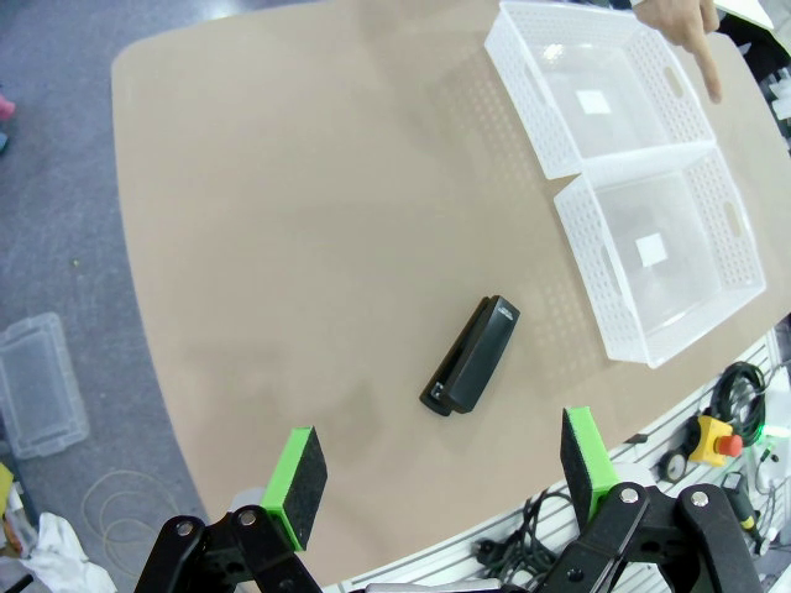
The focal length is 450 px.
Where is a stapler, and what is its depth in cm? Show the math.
Location: (472, 356)
Endpoints: (438, 414), (510, 303)
Size in the image = sqrt((510 - 438)**2 + (414 - 303)**2) = 132 px
Real size ~ 12.1 cm
Distance = focal length * real size / size in the image = 450 * 12.1 / 132 = 41.2 cm
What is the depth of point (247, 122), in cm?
40.2
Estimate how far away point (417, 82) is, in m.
0.454
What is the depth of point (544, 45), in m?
0.506
